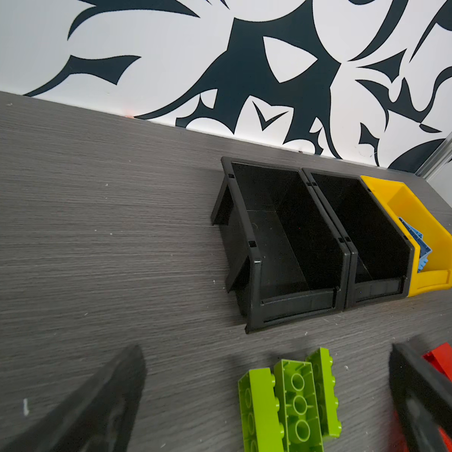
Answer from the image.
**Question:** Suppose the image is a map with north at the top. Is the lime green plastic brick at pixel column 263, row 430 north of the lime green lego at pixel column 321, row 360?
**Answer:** No

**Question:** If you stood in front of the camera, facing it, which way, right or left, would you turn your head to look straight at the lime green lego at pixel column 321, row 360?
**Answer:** Left

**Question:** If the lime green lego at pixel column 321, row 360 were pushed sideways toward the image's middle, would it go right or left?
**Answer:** Left

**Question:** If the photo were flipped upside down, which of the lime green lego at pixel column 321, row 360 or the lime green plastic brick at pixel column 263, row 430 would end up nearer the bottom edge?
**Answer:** The lime green lego

